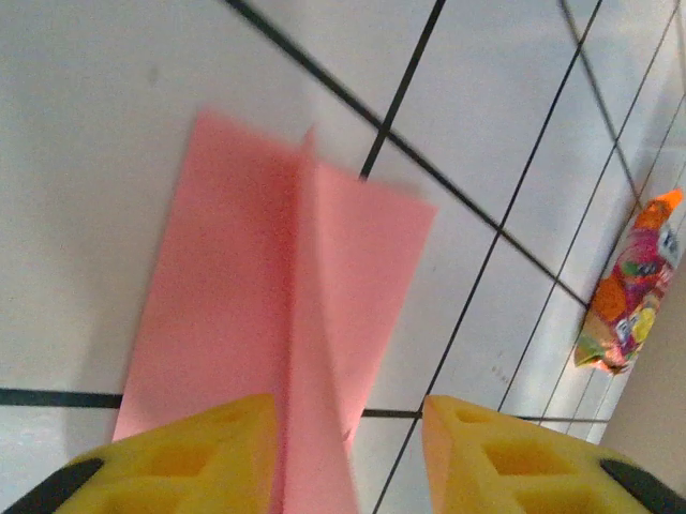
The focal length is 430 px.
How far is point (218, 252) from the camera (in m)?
0.11
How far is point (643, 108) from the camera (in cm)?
29.5
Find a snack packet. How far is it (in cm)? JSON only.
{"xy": [627, 297], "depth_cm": 32.7}
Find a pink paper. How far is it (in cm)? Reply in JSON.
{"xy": [289, 257], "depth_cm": 12.9}
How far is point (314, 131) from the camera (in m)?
0.12
